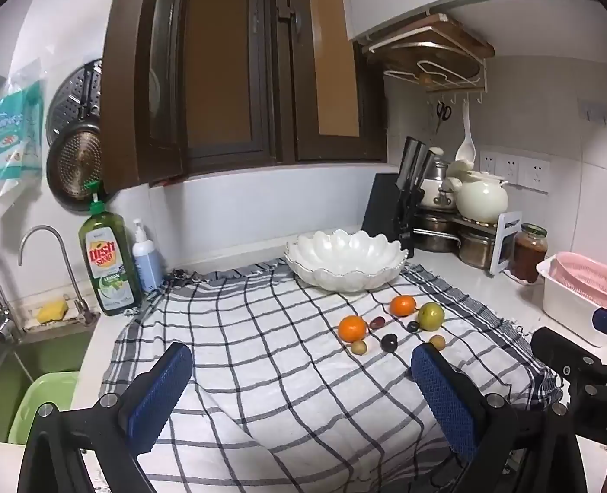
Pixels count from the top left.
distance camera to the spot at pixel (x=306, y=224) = 77 centimetres
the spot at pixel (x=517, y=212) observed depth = 56 centimetres
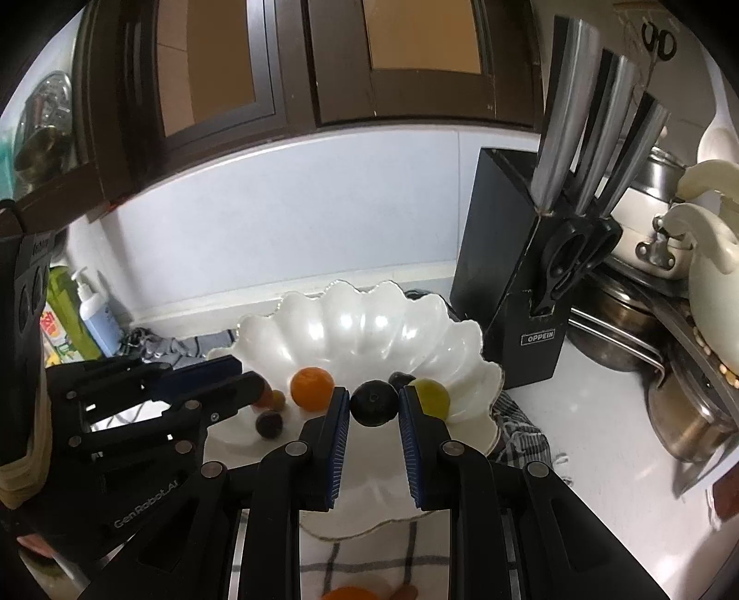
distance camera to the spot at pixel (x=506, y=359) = 26 centimetres
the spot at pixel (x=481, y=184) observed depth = 23 centimetres
